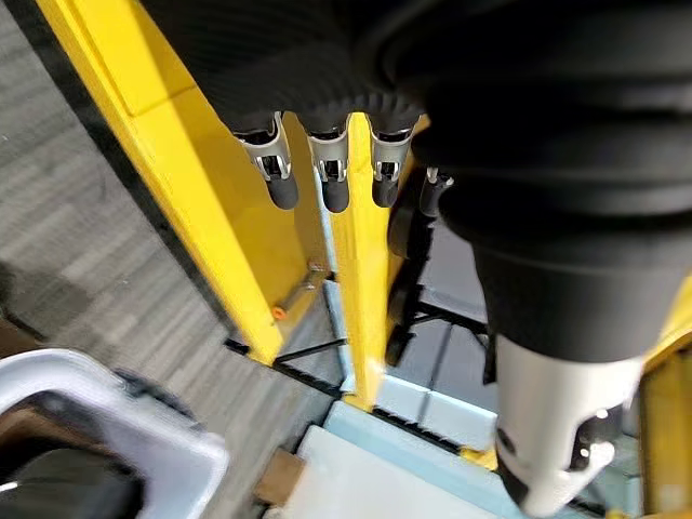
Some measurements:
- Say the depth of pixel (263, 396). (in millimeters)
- about 1384 mm
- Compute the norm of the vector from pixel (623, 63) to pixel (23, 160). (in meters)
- about 0.743 m
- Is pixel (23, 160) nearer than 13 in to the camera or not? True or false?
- false
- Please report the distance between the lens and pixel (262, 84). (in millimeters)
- about 77 mm
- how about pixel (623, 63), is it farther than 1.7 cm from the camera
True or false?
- true
